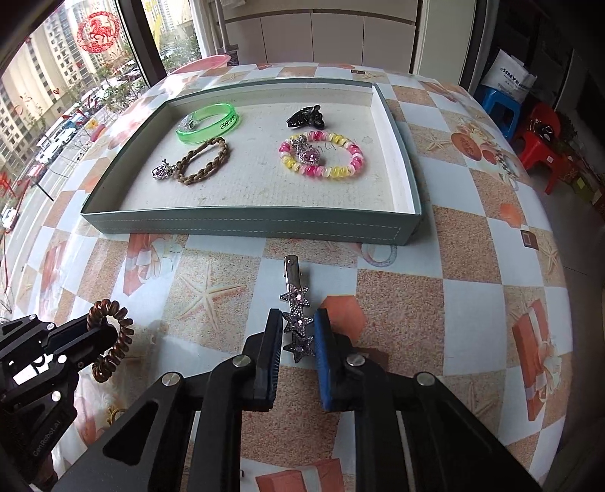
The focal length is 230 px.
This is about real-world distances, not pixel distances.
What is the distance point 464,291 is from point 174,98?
400 millimetres

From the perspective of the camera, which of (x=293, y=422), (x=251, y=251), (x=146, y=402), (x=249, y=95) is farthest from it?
(x=249, y=95)

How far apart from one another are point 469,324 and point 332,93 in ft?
0.920

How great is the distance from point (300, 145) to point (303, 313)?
138 millimetres

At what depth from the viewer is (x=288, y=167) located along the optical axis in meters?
0.183

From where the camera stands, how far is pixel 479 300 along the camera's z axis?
12.8cm

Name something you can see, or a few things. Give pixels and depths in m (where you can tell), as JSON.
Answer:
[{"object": "green bangle", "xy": [208, 123]}, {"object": "star-studded hair clip", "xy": [295, 291], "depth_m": 0.138}, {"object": "grey-green tray", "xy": [246, 225], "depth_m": 0.148}, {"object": "charm", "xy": [204, 161], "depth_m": 0.202}]

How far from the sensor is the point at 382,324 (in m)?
0.130

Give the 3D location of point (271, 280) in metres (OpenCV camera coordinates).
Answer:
(-0.016, 0.014, 0.149)

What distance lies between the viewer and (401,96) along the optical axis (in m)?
0.256

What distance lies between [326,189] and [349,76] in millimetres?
285

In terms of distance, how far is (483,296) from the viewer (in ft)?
0.422

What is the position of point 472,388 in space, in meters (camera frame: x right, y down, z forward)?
(0.116, 0.085, 0.102)

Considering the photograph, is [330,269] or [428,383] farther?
[330,269]

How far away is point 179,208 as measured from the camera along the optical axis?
5.32 inches

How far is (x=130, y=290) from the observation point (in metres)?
0.152

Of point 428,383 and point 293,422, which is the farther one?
point 293,422

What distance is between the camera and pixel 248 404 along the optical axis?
0.065 m
